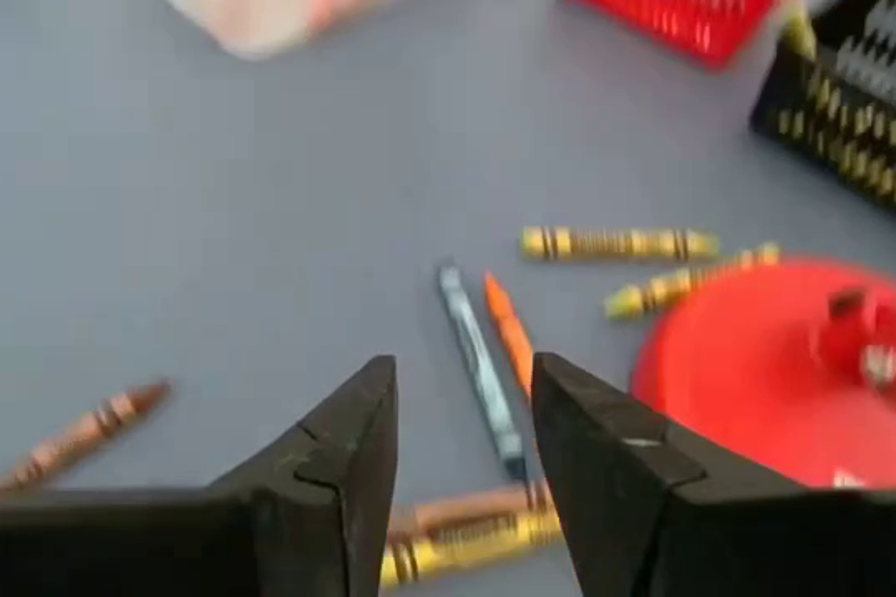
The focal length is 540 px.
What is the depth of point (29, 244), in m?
0.223
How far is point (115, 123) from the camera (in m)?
0.267
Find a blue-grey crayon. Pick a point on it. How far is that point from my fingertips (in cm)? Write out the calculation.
Where the fingertips would meet: pixel (466, 388), depth ≈ 10.9 cm
Blue-grey crayon: pixel (455, 297), depth ≈ 21.9 cm
Ahead = object depth - fingertip depth = 21.9 - 10.9 = 11.0 cm
Right of the fingertips ≈ 0.6 cm
Down from the fingertips ≈ -1.8 cm
Straight-line distance = √(ahead² + right² + down²) = √(11.0² + 0.6² + (-1.8)²) = 11.2 cm
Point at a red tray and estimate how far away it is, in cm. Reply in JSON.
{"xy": [706, 27], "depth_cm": 31.8}
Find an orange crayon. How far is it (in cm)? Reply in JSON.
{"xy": [500, 305], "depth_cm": 21.5}
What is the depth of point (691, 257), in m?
0.244
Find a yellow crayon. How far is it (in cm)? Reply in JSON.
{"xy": [669, 287], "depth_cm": 22.7}
